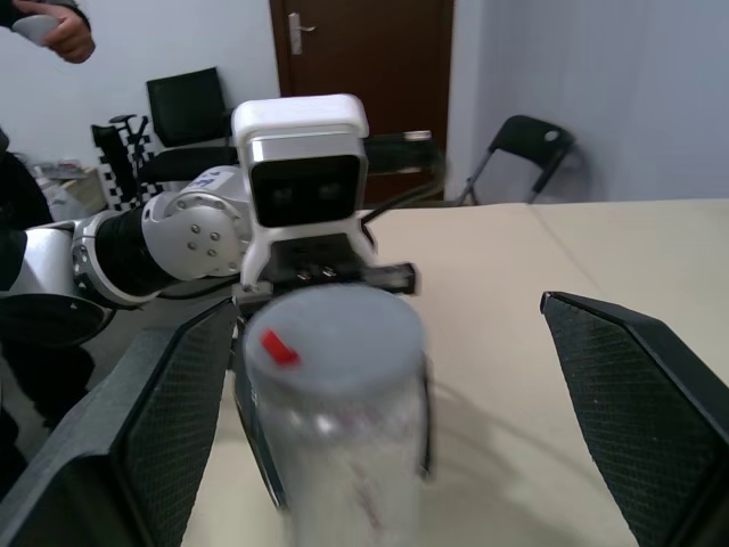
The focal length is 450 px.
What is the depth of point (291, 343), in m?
0.12
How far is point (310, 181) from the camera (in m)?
0.17
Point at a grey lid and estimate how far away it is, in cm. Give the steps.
Position in the image: (355, 336)
Edges: (243, 341), (424, 341)
Apparent span = 424 - 243 = 181 px
Physical span ≈ 4.9 cm
Depth = focal length * physical span / apparent span = 450 * 4.9 / 181 = 12.2 cm
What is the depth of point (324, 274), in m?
0.18
